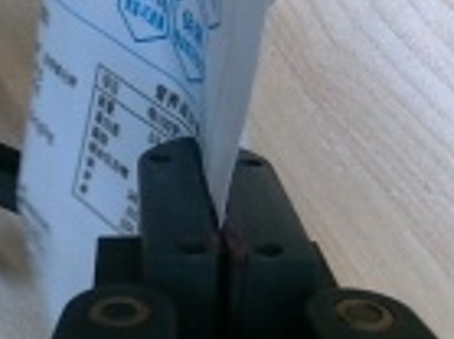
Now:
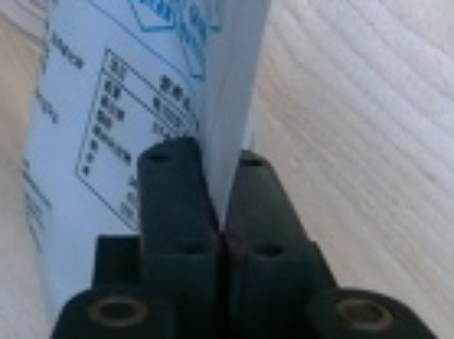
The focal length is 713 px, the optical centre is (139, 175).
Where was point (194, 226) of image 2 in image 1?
on the gripper
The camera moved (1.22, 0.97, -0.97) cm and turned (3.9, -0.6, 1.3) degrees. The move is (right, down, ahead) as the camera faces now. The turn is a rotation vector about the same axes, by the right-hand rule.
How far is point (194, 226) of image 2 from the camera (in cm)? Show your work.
Match in image 1: it moves with the camera, so can't triangulate
Estimated depth ≈ 8.7 cm
